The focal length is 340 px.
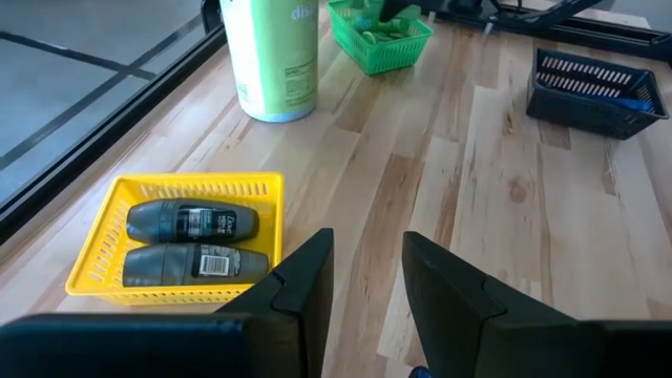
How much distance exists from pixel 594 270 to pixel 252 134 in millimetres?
405

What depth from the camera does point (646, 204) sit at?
388 mm

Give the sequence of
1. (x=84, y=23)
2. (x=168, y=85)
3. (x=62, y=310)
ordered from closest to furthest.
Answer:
1. (x=62, y=310)
2. (x=168, y=85)
3. (x=84, y=23)

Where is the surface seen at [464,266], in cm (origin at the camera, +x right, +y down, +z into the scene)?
(2.9, 1.7, 7.8)

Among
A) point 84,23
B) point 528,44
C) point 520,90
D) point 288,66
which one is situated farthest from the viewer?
point 84,23

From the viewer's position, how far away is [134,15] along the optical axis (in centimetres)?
245.8

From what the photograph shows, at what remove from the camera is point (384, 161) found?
414 mm

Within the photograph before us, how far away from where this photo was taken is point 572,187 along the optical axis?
15.75 inches

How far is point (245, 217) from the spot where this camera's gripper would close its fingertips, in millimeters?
233

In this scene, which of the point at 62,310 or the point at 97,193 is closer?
the point at 62,310

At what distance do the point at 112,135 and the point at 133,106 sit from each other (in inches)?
1.97

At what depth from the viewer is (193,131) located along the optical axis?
0.43 m

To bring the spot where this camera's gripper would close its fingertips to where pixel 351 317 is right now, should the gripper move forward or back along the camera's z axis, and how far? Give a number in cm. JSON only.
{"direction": "forward", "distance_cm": 18.4}

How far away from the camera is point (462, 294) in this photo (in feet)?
0.21

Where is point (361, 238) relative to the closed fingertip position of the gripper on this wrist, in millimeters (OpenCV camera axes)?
(14, 28, 235)

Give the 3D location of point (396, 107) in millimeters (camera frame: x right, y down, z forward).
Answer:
(83, -120, 482)

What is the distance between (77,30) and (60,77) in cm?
56.2

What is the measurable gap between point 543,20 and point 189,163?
65.4cm

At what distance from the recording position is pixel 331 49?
571 mm

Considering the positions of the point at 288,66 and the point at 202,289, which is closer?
the point at 202,289

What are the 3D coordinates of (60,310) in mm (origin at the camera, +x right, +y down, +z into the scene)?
(-235, 100, 285)

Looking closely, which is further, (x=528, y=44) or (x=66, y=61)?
(x=66, y=61)

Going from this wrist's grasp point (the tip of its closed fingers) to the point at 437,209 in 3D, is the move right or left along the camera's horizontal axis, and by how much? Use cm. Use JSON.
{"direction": "right", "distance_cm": 9.8}

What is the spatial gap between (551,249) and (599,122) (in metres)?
0.22

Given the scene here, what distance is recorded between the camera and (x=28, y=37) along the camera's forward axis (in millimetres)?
2188

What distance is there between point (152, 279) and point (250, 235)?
9.0 cm

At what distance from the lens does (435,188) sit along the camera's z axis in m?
0.39
